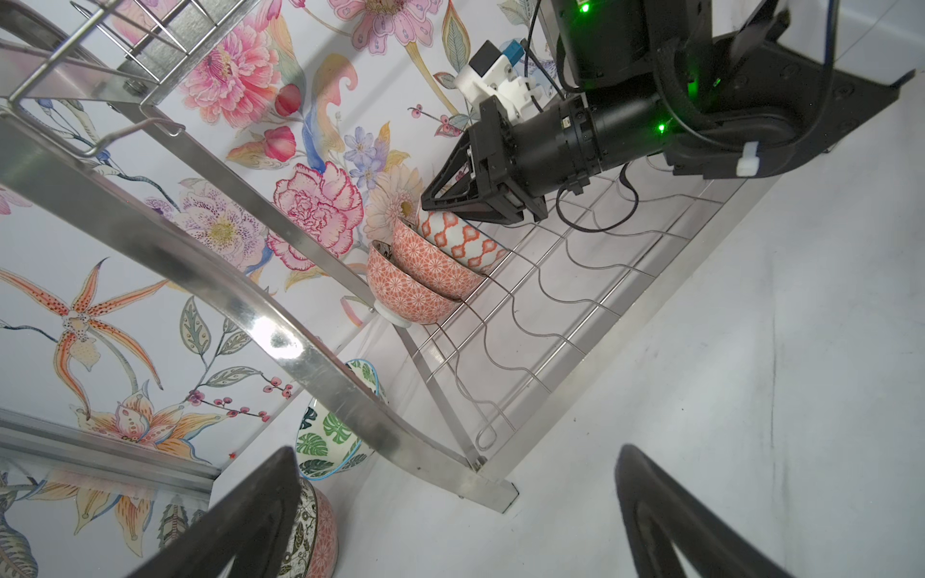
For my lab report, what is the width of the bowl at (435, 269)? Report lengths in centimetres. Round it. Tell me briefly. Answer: Edge to edge, the bowl at (435, 269) spans 4 centimetres.
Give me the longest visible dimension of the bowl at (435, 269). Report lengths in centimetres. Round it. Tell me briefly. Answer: A ruler laid along the bowl at (435, 269) would read about 9 centimetres.
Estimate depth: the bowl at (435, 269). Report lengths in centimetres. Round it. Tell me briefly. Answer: The depth of the bowl at (435, 269) is 31 centimetres.
